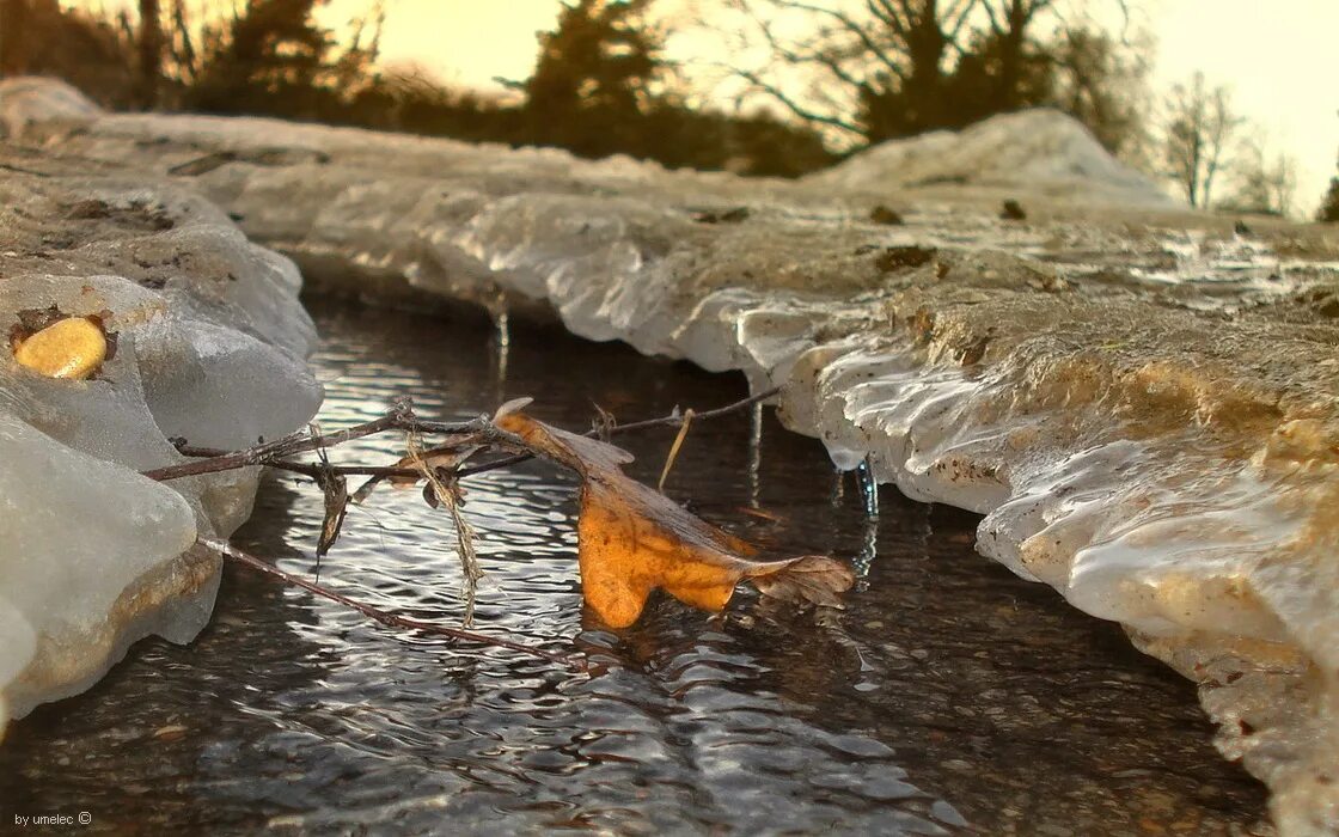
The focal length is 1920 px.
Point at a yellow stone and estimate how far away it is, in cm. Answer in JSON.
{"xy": [65, 349], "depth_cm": 54.2}
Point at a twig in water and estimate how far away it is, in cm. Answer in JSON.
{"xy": [381, 613], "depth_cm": 50.8}
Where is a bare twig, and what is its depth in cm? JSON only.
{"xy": [405, 425], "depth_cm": 51.3}
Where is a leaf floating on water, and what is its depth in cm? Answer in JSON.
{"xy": [661, 539], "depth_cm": 54.3}
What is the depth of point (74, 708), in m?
0.48
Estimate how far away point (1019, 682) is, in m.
0.53
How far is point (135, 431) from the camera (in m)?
0.54
